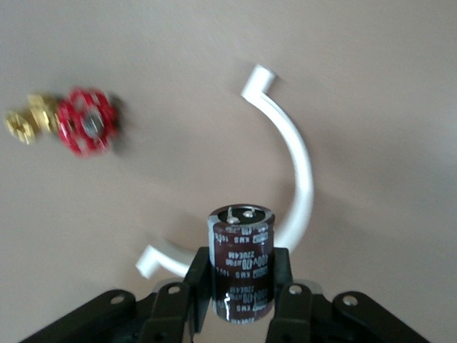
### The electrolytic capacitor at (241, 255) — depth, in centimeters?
12.9cm

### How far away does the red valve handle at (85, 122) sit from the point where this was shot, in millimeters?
225mm

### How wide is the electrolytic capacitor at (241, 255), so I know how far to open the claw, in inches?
1.1in

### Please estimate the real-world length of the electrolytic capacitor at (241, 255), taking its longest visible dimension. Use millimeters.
52mm

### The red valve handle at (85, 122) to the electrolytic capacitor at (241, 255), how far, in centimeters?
16.7cm

